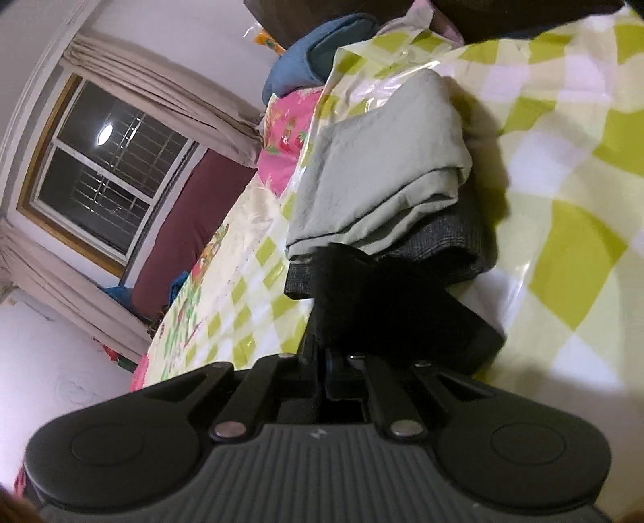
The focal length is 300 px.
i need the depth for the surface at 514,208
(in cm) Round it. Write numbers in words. Seventeen centimetres
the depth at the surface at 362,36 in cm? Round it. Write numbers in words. Forty-five centimetres
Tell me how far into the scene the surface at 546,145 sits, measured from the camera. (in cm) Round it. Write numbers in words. Fifteen centimetres
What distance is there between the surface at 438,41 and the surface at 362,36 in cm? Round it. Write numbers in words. Sixteen centimetres
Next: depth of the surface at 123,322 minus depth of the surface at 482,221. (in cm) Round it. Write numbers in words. Two hundred two centimetres
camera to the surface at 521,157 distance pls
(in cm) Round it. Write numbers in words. Seventeen centimetres
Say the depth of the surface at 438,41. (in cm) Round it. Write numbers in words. Thirty-eight centimetres
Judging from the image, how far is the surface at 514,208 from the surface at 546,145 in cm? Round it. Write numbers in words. Six centimetres
